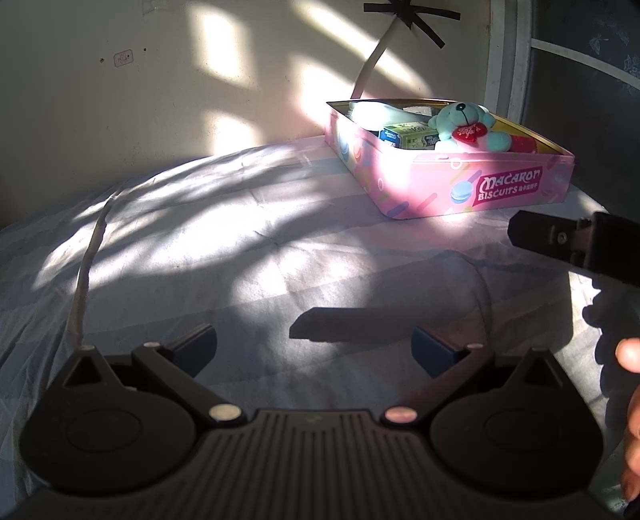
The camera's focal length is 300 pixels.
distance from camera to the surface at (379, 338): 190 mm
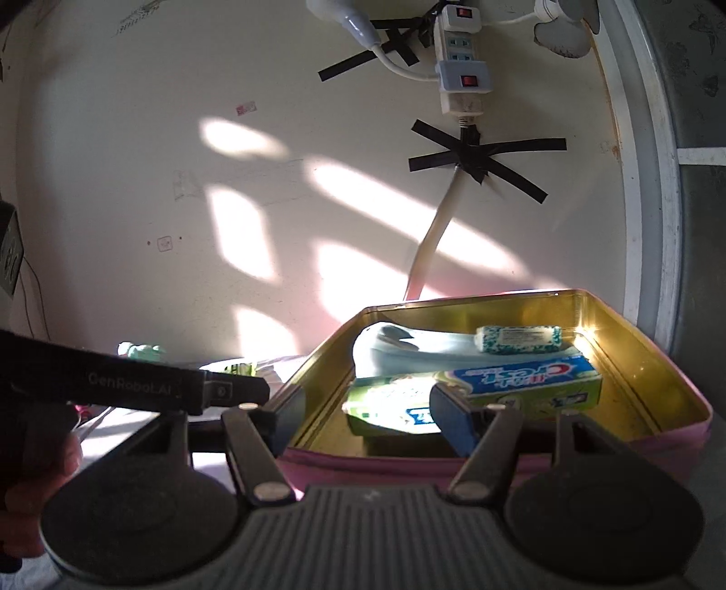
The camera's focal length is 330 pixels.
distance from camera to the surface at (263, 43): 392 mm
